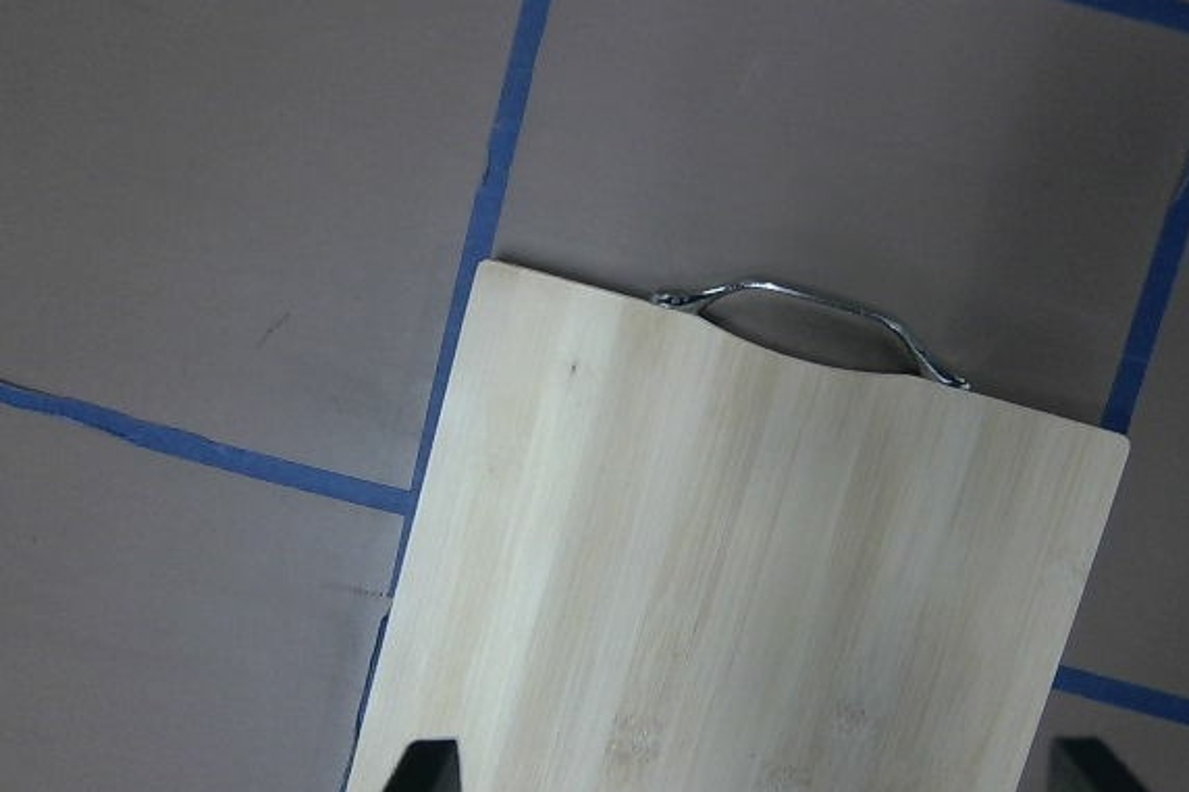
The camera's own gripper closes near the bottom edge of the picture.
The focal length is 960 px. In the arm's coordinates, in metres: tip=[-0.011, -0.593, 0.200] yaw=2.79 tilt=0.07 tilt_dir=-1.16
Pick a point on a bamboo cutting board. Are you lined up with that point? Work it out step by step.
Bamboo cutting board: at (736, 603)
Spot straight below the gripper: (733, 544)
Error right in the picture ≈ 0.001 m
Error up in the picture ≈ -0.022 m
Picture right, in the arm's axes = (cos(yaw), sin(yaw)) = (cos(2.79), sin(2.79)) = (-0.939, 0.344)
Picture up, in the arm's axes = (-sin(yaw), cos(yaw)) = (-0.344, -0.939)
Move = error right × picture right + error up × picture up = 0.001 × (-0.939, 0.344) + (-0.022) × (-0.344, -0.939) = (0.007, 0.021) m
New position = tip + move = (-0.011, -0.593) + (0.007, 0.021) = (-0.004, -0.572) m
Length of the move = √(0.007² + 0.021²) = 0.022 m
Lined up (within 0.02 m)? 0.022 ≥ 0.02, so no
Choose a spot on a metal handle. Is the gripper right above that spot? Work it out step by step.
Metal handle: at (672, 300)
Spot straight below the gripper: (733, 544)
Error right in the picture ≈ -0.021 m
Error up in the picture ≈ 0.088 m
Picture right, in the arm's axes = (cos(yaw), sin(yaw)) = (cos(2.79), sin(2.79)) = (-0.939, 0.344)
Picture up, in the arm's axes = (-sin(yaw), cos(yaw)) = (-0.344, -0.939)
Move = error right × picture right + error up × picture up = -0.021 × (-0.939, 0.344) + 0.088 × (-0.344, -0.939) = (-0.011, -0.090) m
New position = tip + move = (-0.011, -0.593) + (-0.011, -0.090) = (-0.022, -0.683) m
Length of the move = √((-0.011)² + (-0.090)²) = 0.091 m
Lined up (within 0.02 m)? 0.091 ≥ 0.02, so no
